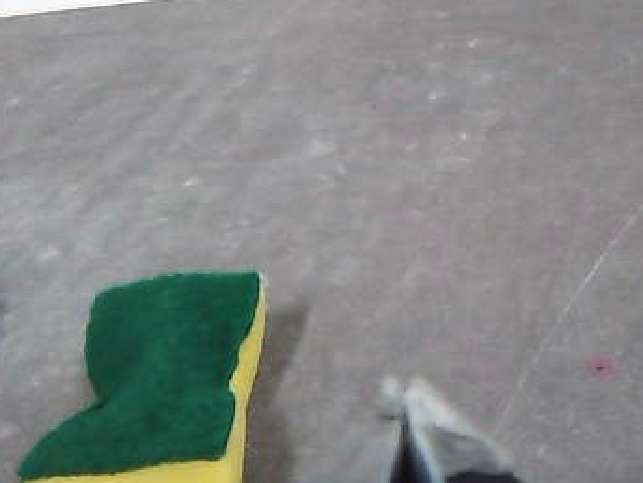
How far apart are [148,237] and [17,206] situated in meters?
0.107

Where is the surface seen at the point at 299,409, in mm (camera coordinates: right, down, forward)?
(-8, 62, 312)

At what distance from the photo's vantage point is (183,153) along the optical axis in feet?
1.707

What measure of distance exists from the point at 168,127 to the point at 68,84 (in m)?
0.148

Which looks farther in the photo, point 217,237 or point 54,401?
point 217,237

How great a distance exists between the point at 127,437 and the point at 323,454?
0.215ft

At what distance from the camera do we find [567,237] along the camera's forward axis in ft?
1.192

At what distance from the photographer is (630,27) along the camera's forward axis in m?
0.546

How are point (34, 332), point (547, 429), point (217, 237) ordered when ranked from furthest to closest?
point (217, 237) > point (34, 332) > point (547, 429)

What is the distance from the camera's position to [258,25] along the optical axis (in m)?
0.704

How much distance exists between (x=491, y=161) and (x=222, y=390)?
0.693 feet

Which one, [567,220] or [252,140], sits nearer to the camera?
[567,220]

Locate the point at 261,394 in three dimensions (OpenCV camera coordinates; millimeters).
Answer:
(-22, 58, 324)

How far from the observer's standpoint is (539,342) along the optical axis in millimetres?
312

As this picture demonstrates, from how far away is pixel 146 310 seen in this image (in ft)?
1.063

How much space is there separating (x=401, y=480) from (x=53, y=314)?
31.8 cm

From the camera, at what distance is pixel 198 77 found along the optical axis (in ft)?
2.055

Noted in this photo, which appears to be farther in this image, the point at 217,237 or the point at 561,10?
the point at 561,10

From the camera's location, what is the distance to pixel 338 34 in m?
0.649

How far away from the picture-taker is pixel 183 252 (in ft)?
1.385

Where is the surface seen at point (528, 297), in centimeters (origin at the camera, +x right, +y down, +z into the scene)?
(8.4, 2.3, 33.6)

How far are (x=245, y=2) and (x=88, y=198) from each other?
337mm

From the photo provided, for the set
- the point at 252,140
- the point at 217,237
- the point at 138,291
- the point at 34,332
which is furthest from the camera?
the point at 252,140
